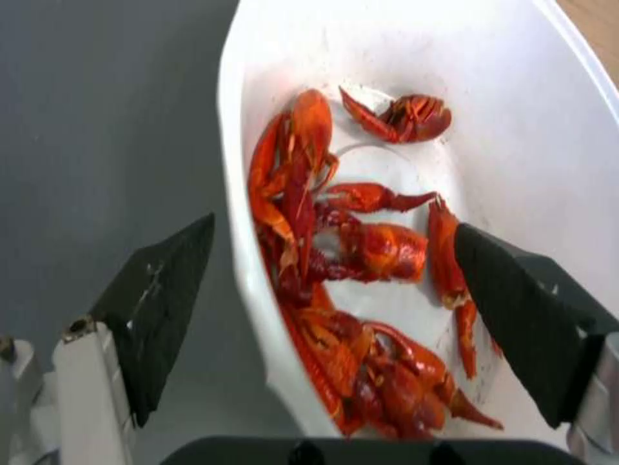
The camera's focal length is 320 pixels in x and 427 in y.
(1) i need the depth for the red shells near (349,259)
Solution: About 184 mm
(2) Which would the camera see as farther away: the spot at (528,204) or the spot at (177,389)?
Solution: The spot at (528,204)
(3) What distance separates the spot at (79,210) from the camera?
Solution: About 165 mm
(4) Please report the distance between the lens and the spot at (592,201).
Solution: About 181 mm
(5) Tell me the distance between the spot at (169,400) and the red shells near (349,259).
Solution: About 110 mm
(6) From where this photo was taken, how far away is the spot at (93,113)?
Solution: About 181 mm
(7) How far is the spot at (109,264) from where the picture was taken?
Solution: About 163 mm
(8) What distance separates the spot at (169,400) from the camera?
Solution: About 156 mm
